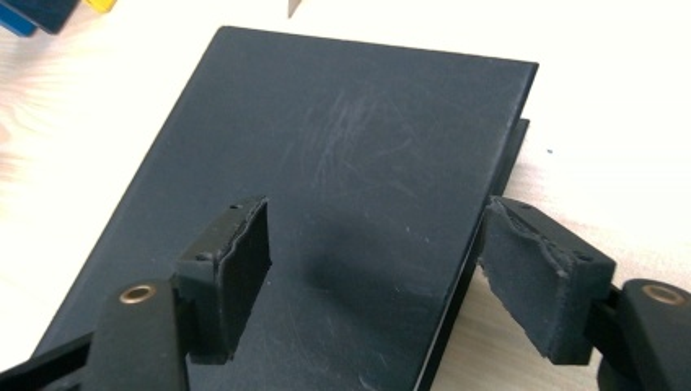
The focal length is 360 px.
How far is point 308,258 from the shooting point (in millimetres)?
109

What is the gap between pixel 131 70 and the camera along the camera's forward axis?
0.849 ft

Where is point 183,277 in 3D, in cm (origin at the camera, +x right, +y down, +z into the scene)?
(-3.0, 1.5, 6.5)

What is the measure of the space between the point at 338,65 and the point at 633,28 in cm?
11.6

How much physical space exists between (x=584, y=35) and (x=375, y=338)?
0.479ft

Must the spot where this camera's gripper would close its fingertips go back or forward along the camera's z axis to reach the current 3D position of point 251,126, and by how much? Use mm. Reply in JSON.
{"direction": "forward", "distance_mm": 37}

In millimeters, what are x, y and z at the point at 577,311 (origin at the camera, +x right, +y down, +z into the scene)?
(42, 21, 64)

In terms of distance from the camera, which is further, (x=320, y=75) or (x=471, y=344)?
(x=320, y=75)

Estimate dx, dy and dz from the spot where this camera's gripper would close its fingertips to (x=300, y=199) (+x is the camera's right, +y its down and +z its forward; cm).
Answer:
(-2.4, -0.5, 0.9)

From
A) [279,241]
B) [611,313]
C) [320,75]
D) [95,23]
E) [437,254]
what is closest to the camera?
[611,313]

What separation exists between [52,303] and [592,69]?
0.992 ft

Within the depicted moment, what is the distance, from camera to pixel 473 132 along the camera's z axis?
102 mm

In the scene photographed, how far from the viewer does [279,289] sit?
0.358 feet

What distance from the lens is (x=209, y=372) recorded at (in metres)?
0.107

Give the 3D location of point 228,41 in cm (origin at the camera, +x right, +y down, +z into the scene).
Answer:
(-5.7, -7.6, 17.4)

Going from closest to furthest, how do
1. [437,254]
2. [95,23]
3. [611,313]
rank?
1. [611,313]
2. [437,254]
3. [95,23]

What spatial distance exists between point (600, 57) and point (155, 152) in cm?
19.6

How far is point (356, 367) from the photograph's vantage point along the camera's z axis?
0.301 ft

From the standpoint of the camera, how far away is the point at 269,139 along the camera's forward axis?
0.141 meters

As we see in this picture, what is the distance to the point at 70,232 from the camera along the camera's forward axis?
225 millimetres

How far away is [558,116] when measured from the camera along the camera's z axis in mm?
137

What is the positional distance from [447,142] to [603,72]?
0.274ft

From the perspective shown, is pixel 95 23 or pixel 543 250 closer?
pixel 543 250

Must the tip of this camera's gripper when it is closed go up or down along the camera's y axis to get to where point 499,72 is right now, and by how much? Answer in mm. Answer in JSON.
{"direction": "up", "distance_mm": 43}

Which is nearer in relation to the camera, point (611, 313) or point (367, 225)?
point (611, 313)

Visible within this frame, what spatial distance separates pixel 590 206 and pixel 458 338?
66 millimetres

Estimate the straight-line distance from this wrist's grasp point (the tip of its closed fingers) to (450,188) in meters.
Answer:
0.025
